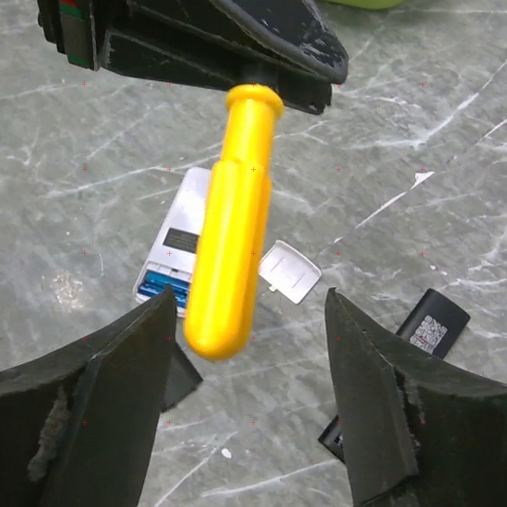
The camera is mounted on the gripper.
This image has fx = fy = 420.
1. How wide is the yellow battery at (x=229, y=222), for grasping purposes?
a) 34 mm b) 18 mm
b
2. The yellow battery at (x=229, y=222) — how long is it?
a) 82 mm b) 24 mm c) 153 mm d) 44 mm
a
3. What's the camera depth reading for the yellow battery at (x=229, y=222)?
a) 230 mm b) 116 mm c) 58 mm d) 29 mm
b
